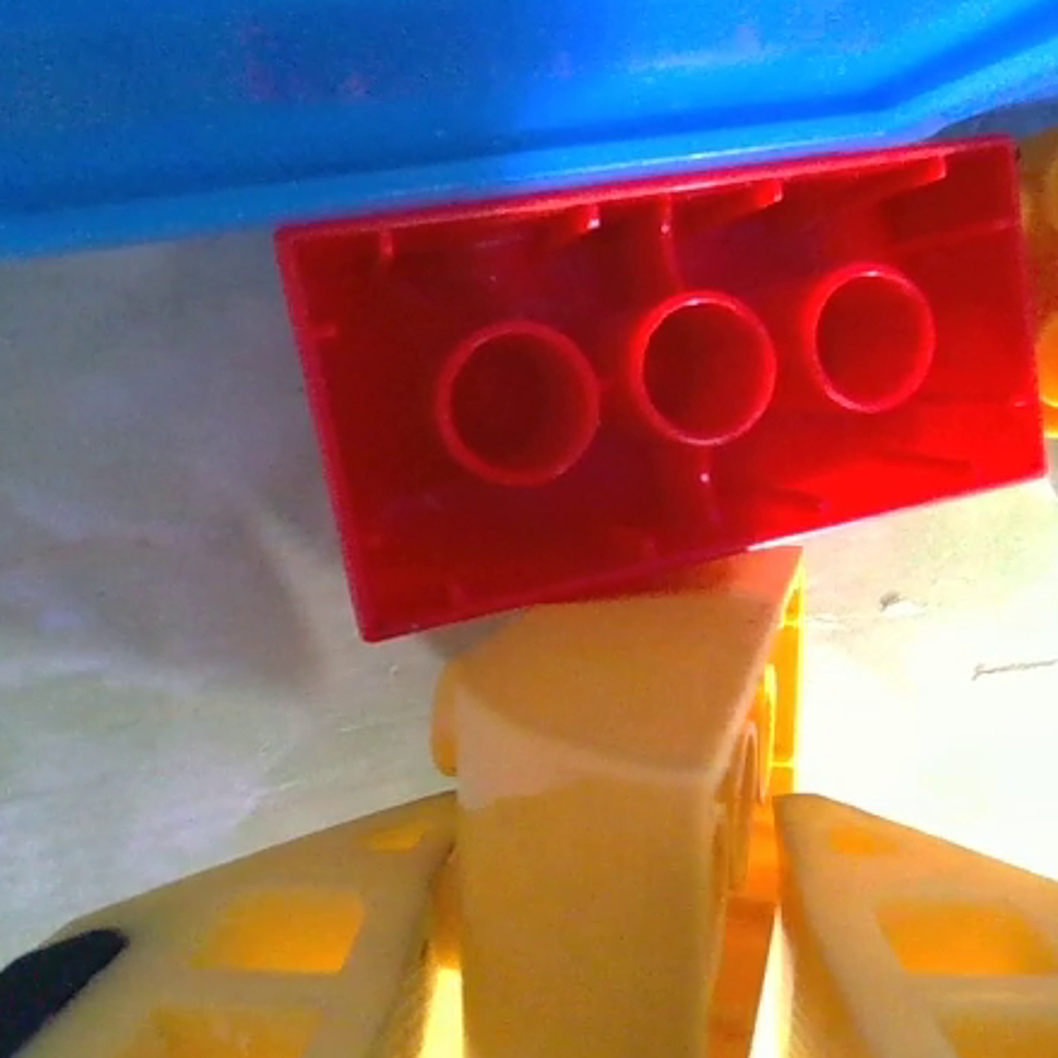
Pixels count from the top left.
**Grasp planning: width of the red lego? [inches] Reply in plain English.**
Around 1.2 inches across.

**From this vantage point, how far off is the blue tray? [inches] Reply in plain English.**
Its depth is about 1.7 inches.

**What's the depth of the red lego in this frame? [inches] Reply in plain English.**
Maybe 3.1 inches.

